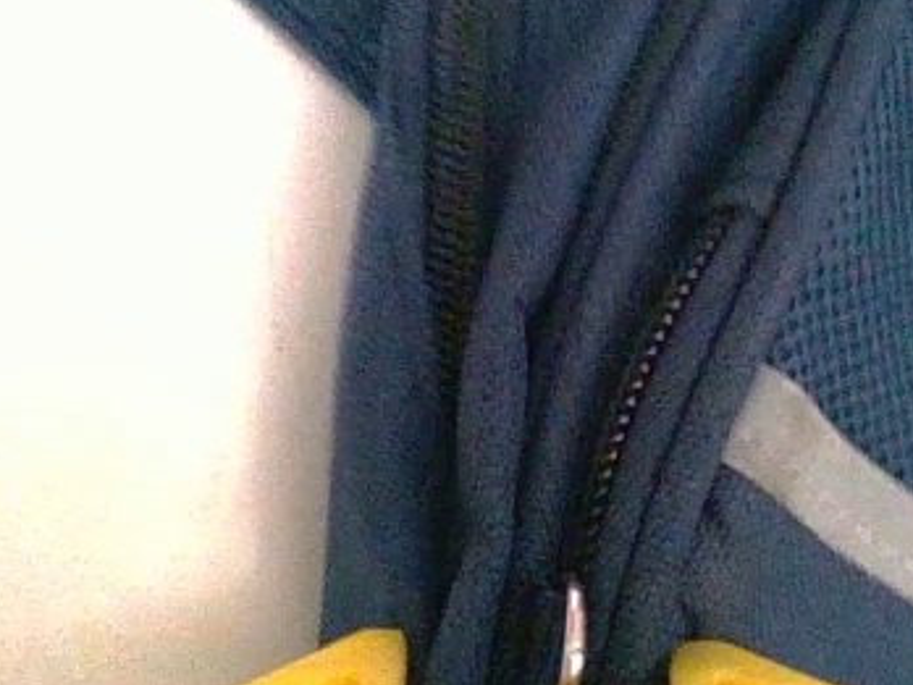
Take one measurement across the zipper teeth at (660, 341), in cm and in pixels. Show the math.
Physical size: about 3.6 cm
Endpoints: (564, 571), (714, 213)
Size in the image = sqrt((714 - 564)^2 + (571 - 213)^2) = 388 px
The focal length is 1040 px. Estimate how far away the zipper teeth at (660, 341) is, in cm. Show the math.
Distance = focal length * physical size / size in the image = 1040 * 3.6 / 388 = 9.6 cm
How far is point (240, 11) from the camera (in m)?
0.112
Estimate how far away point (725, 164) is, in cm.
10.0
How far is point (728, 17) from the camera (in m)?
0.100
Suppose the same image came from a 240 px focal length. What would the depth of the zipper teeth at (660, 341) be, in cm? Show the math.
Distance = focal length * physical size / size in the image = 240 * 3.6 / 388 = 2.2 cm
